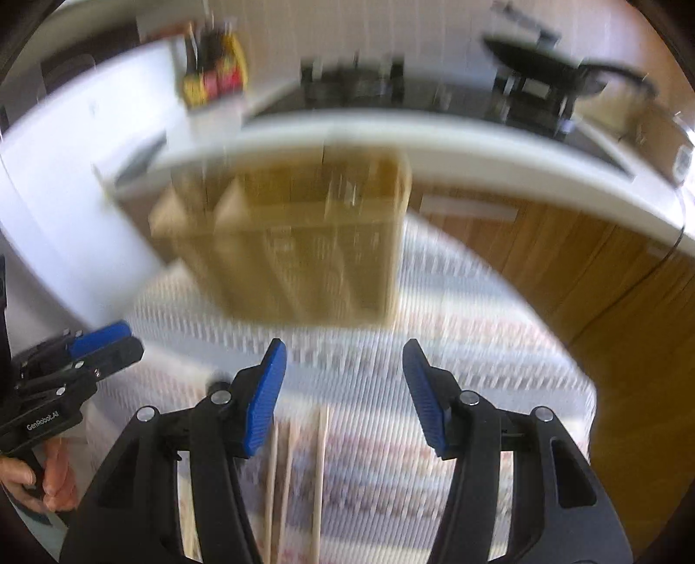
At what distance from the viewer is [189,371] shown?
9.59 inches

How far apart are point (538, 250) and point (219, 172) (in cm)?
46.2

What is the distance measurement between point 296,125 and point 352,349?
0.294m

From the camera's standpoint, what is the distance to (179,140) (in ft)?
1.235

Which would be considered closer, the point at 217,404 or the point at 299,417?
the point at 217,404

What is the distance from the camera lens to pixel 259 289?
0.200 metres

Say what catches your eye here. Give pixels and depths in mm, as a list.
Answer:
- cloth (499, 362): 214 mm
- holder (295, 243): 150 mm

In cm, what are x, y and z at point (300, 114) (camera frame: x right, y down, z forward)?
(-6.9, -25.6, 34.4)

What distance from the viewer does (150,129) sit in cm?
44.5

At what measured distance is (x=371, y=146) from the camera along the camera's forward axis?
0.895 ft

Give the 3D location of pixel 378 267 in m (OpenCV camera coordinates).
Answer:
(0.020, -0.010, 0.166)

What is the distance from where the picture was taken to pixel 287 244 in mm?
151

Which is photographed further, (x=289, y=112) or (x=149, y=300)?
(x=289, y=112)

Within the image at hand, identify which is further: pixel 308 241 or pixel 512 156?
pixel 512 156

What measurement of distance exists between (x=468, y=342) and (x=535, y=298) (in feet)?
1.204

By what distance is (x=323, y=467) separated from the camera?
0.183 m

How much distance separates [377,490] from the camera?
0.167 meters

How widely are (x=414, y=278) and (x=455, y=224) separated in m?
0.138
